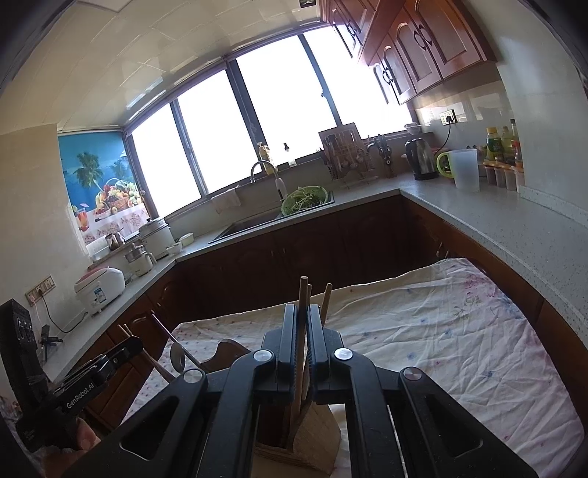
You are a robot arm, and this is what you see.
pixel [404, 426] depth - 0.05m
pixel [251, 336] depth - 0.47m
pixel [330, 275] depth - 1.27m
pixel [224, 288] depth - 1.40m
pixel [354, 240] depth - 1.18m
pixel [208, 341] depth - 0.50m
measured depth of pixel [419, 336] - 0.32m
